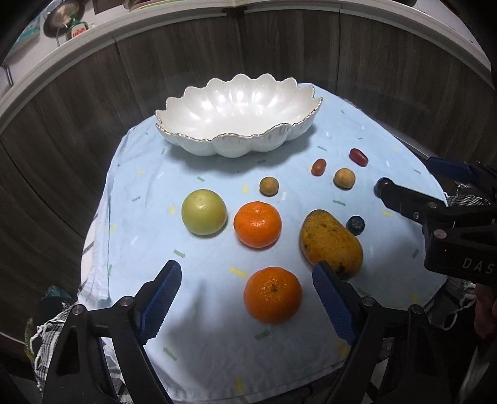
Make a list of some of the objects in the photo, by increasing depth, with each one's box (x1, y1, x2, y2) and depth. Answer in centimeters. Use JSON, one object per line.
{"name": "light blue tablecloth", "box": [80, 88, 445, 402], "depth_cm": 13.4}
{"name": "yellow mango", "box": [299, 209, 363, 279], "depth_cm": 15.5}
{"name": "green round fruit", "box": [181, 189, 227, 236], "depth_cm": 17.8}
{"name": "dark blueberry", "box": [346, 216, 365, 236], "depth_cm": 18.0}
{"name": "white scalloped bowl", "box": [155, 74, 322, 158], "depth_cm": 35.3}

